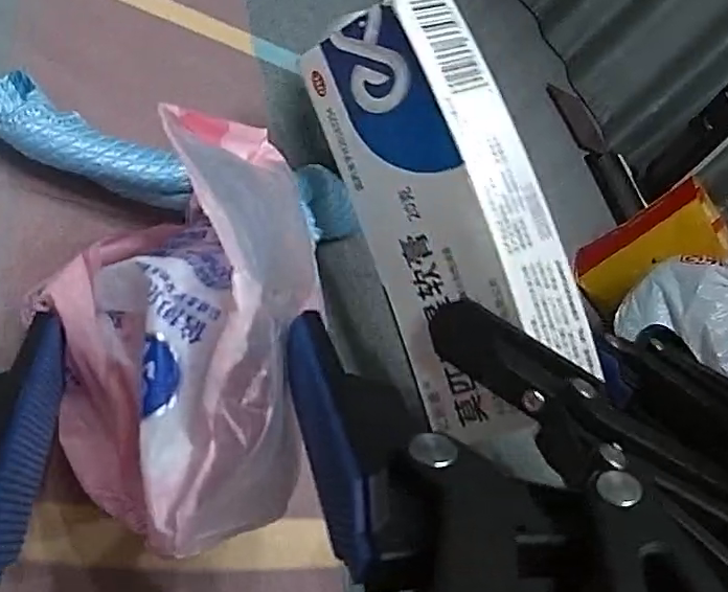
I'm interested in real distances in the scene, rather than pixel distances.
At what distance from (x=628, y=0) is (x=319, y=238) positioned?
2.445m

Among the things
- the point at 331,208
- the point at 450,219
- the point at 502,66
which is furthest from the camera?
the point at 502,66

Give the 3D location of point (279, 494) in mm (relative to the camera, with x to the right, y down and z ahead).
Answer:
(-15, 41, 127)

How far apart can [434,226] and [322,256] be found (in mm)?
60

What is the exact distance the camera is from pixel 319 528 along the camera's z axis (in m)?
0.184

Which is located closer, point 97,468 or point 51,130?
point 97,468

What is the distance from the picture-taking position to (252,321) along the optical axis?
0.374ft

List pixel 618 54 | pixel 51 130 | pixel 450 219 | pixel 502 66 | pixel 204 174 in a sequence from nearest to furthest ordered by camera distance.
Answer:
pixel 204 174 → pixel 51 130 → pixel 450 219 → pixel 502 66 → pixel 618 54

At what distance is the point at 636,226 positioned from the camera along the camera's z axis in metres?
1.380

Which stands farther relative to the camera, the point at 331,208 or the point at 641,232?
the point at 641,232

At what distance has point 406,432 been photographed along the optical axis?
9.3 cm

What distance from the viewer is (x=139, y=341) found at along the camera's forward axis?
0.365 feet

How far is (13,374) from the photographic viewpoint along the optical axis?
9.0cm

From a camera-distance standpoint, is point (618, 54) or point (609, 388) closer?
point (609, 388)

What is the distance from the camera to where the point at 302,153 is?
0.840 feet

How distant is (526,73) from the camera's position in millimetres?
1986

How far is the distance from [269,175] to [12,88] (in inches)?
3.55

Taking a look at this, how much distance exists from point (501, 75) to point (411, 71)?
176.3 cm

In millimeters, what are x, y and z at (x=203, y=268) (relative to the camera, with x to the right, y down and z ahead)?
(-30, -5, 117)

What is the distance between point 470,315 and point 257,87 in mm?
142

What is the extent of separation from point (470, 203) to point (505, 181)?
0.013 metres

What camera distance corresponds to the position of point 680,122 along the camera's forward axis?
2036 mm

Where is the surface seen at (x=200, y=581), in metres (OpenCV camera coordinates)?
(-0.037, 0.075, 0.151)
